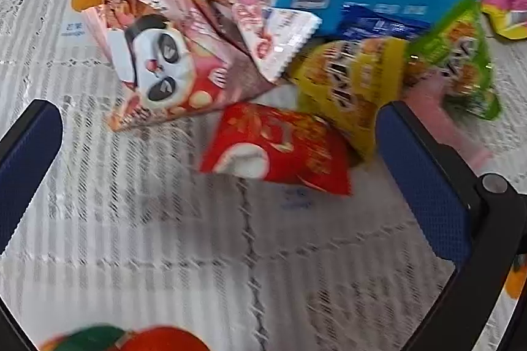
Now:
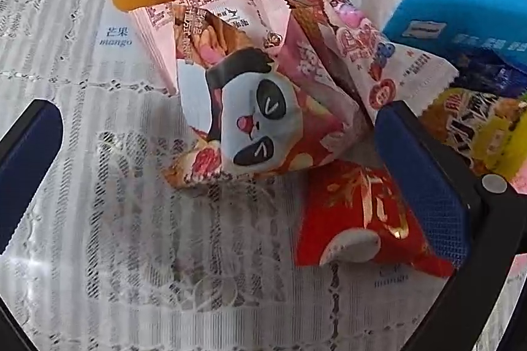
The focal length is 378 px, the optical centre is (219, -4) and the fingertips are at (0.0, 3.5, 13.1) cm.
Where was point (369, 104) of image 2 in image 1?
[256, 55]
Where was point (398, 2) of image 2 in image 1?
out of view
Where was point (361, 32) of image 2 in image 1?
[255, 7]
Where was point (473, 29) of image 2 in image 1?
out of view
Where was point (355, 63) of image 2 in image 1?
[245, 27]
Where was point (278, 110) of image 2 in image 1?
[174, 55]
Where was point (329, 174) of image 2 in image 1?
[231, 111]
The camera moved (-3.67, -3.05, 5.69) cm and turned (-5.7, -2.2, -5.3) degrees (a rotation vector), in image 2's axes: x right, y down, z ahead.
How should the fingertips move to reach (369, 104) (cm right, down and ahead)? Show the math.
Same point in image 1: (256, 55)
Lens distortion: too large to triangulate
Depth ≈ 14.2 cm
Right of the camera ≈ 6.2 cm
Down from the camera ≈ 4.4 cm
Offset = (right, down, depth) - fingertips = (6.2, 4.4, 14.2) - (0.0, 3.5, 13.1) = (6.2, 0.9, 1.1) cm
Is that point where the fingertips would close? no
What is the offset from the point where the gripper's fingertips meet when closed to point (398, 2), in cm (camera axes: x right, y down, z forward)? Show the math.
Same point in image 1: out of view, so can't triangulate
Depth ≈ 15.7 cm
Right of the camera ≈ 8.1 cm
Down from the camera ≈ 0.3 cm
Offset = (right, down, depth) - fingertips = (8.1, 0.3, 15.7) - (0.0, 3.5, 13.1) = (8.1, -3.2, 2.6) cm
Is that point where the fingertips would close? no
